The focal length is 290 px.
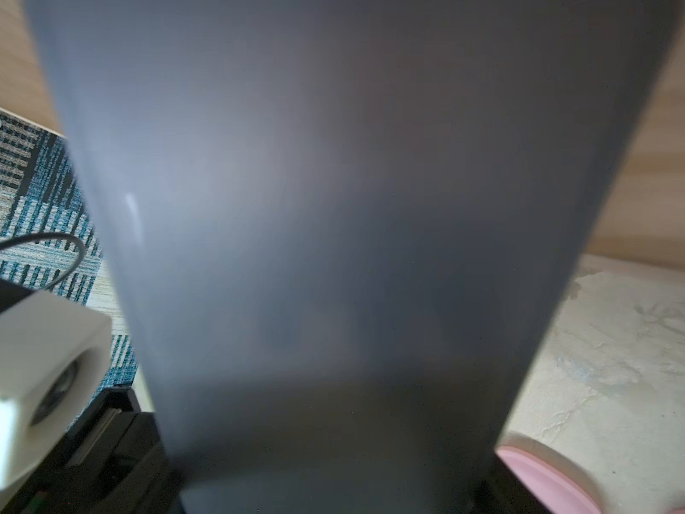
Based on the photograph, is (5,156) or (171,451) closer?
(171,451)

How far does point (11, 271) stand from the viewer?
1.485ft

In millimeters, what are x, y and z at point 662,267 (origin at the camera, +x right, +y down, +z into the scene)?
(230, 7, 225)

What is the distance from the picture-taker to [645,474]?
0.681 ft

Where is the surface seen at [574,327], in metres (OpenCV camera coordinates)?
(0.183, 0.052, 0.242)

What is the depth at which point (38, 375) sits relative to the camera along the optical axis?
2.57 inches

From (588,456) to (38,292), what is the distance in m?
0.325

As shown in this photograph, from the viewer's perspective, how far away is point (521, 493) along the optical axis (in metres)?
0.062

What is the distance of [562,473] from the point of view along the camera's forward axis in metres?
0.228

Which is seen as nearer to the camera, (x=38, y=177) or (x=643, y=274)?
(x=643, y=274)

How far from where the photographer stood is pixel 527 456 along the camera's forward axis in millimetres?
239

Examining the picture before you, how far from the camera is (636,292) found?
0.751ft

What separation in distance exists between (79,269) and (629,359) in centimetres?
77.7

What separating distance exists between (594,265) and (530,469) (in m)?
0.158

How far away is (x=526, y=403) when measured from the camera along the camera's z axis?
0.809 feet

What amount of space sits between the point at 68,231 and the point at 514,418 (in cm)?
71.5

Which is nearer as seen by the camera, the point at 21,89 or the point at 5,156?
the point at 21,89
